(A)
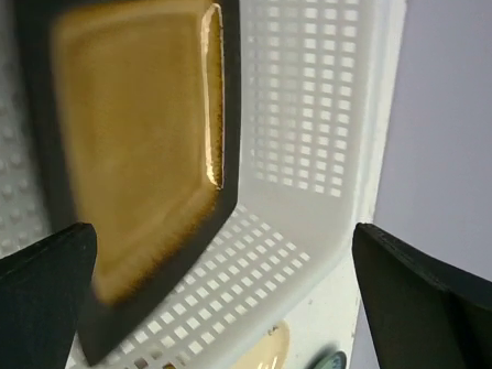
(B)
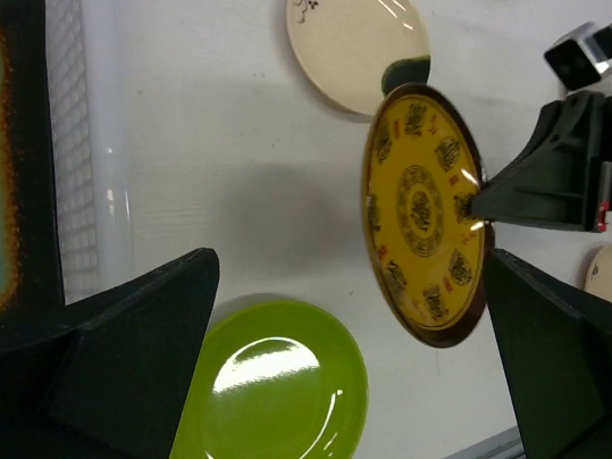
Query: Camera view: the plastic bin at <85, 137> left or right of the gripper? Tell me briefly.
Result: Confirmed: left.
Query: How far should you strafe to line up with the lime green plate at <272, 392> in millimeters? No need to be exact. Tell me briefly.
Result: Roughly 62 mm left.
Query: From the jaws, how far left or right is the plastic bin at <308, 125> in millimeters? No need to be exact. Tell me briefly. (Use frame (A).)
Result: Close to 58 mm right.
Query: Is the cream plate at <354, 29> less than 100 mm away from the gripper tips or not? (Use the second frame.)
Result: No.
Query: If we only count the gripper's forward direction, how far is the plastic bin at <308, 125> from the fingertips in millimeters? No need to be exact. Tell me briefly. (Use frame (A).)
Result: Estimated 159 mm.
